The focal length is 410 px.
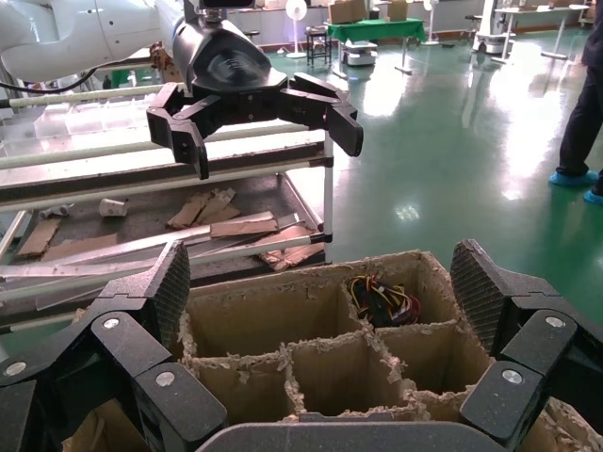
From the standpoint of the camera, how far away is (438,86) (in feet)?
15.751

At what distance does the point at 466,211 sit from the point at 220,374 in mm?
2325

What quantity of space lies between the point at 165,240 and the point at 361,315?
1.185 metres

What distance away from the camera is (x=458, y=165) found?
2.994m

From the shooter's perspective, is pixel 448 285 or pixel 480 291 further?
pixel 448 285

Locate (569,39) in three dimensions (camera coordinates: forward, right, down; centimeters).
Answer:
(608.7, 392.5, -274.1)

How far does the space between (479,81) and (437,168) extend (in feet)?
8.462

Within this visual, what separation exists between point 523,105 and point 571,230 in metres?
2.321

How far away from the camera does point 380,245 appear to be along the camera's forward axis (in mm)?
2162

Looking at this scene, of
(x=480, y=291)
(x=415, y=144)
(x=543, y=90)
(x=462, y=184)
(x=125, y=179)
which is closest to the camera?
(x=480, y=291)

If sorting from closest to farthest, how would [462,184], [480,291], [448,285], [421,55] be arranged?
[480,291] → [448,285] → [462,184] → [421,55]

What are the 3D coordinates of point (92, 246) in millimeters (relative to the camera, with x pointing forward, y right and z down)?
(1481, -764, 74)

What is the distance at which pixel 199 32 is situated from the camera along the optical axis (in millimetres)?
373

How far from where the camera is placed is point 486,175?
2.845 m

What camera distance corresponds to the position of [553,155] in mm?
3095

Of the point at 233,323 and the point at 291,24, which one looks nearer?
the point at 233,323

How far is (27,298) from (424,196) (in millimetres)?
2157

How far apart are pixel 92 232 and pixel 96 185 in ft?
1.856

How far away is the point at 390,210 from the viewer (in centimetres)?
246.0

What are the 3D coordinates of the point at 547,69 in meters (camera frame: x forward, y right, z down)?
(5.277, 3.131, -1.995)

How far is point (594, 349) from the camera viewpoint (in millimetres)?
97

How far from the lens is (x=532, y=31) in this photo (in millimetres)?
6406
